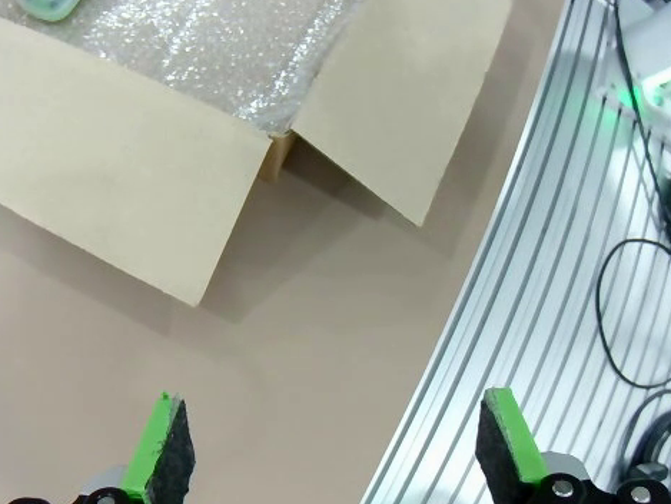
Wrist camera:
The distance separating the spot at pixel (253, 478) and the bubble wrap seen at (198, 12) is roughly 39 cm.
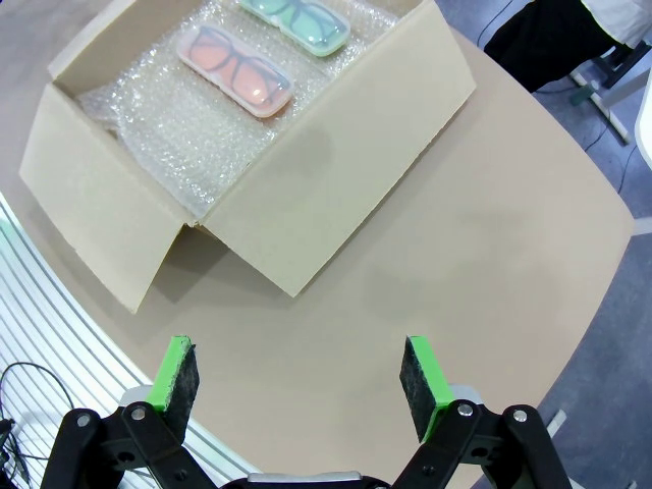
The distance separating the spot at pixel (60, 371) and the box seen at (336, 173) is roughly 41 cm.
